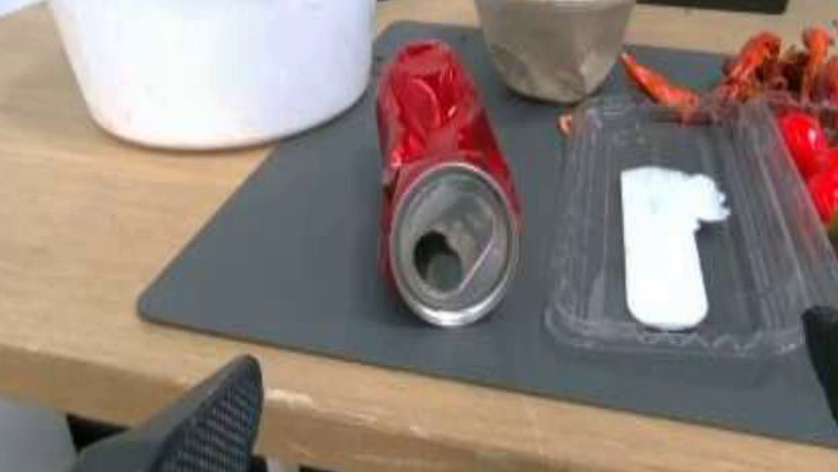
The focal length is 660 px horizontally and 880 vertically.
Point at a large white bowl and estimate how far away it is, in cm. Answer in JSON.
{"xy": [216, 24], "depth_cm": 35.9}
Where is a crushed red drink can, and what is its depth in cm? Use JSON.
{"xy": [449, 213], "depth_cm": 26.6}
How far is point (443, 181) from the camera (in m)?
0.26
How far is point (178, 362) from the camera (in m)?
0.27
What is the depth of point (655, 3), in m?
0.69
